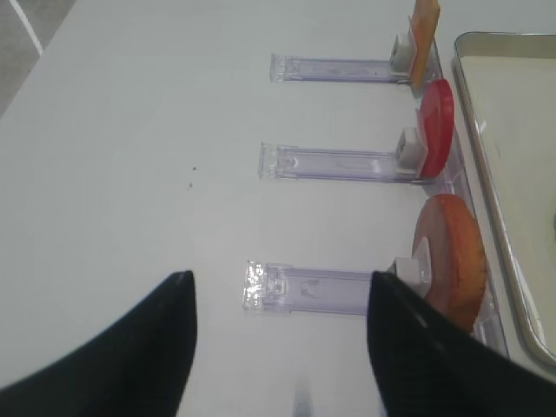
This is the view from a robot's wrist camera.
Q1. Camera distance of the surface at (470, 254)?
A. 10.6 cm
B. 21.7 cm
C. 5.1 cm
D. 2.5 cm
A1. B. 21.7 cm

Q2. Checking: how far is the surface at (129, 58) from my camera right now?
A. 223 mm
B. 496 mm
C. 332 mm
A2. B. 496 mm

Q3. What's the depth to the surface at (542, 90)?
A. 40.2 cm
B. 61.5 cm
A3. A. 40.2 cm

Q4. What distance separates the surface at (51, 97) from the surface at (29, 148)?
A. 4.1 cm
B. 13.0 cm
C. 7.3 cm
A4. C. 7.3 cm

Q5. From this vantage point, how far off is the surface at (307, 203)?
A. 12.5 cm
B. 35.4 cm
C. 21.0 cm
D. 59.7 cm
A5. B. 35.4 cm

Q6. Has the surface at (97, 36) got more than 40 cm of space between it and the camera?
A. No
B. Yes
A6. B. Yes

